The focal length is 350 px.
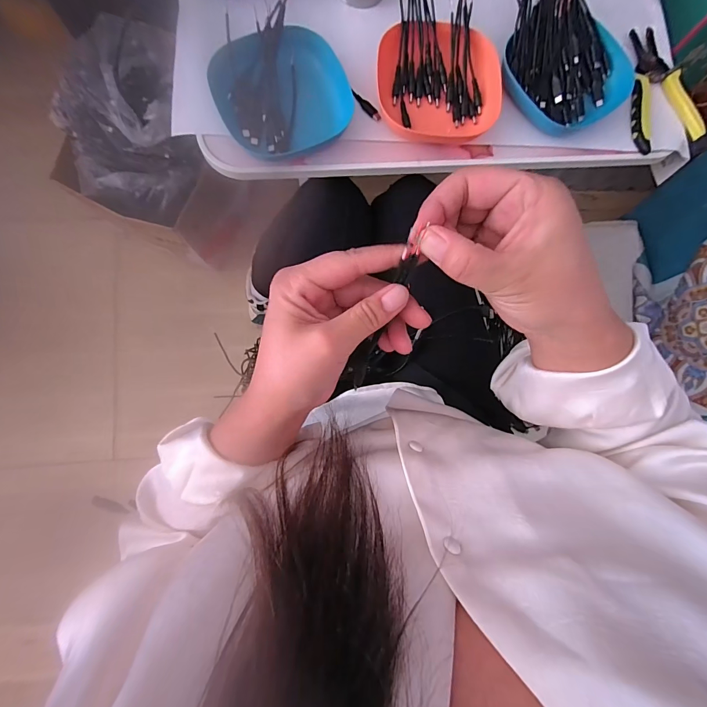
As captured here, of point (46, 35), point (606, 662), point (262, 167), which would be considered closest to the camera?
point (606, 662)

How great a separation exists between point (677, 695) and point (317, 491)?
0.179 m

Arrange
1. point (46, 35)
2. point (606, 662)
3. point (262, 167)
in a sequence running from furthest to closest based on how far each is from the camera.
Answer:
1. point (46, 35)
2. point (262, 167)
3. point (606, 662)

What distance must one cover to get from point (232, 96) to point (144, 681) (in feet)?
1.564

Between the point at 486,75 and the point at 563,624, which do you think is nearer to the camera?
the point at 563,624

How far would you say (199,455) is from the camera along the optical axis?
0.250m

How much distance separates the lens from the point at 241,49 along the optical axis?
1.211ft

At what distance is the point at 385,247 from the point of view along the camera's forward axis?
0.679ft

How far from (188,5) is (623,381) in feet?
1.834

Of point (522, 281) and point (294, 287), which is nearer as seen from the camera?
point (522, 281)

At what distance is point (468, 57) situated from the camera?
1.329 feet

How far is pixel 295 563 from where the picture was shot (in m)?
0.188

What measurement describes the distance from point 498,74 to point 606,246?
0.604 meters

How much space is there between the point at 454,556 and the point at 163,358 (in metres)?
0.858

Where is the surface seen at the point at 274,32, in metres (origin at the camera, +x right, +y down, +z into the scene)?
(-0.084, -0.341, 0.374)

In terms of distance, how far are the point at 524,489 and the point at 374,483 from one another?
0.333 feet

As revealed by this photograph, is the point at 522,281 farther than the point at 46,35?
No

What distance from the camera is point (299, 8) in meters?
0.408

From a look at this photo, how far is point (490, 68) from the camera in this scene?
40.0cm

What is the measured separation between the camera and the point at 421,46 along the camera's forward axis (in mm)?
398

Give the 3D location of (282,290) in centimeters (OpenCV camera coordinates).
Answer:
(-4.2, -3.7, 20.8)

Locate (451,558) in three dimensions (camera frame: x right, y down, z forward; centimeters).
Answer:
(5.8, 12.0, 20.6)

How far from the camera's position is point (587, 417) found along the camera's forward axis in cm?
25.7
